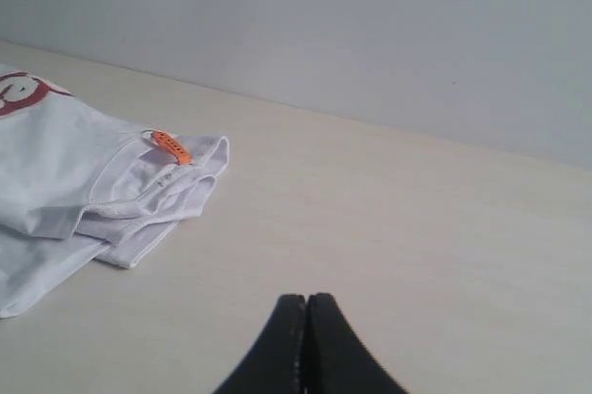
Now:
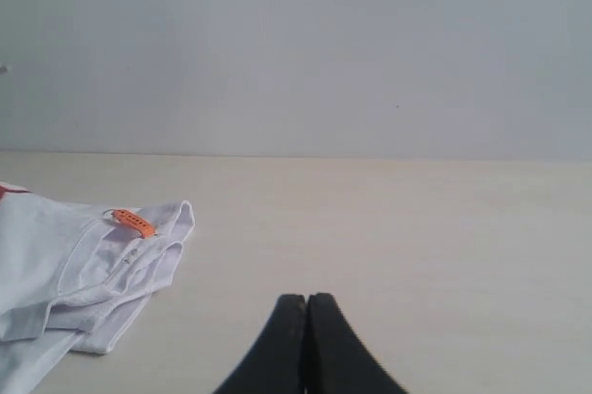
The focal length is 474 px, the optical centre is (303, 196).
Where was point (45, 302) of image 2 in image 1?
[77, 207]
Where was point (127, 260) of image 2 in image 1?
[161, 183]
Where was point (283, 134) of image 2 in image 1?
[331, 89]
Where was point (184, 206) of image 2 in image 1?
[222, 142]
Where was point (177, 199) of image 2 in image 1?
[216, 134]
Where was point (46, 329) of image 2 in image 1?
[74, 234]
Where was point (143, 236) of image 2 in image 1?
[179, 163]
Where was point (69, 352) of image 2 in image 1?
[94, 259]
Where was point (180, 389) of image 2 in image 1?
[197, 317]
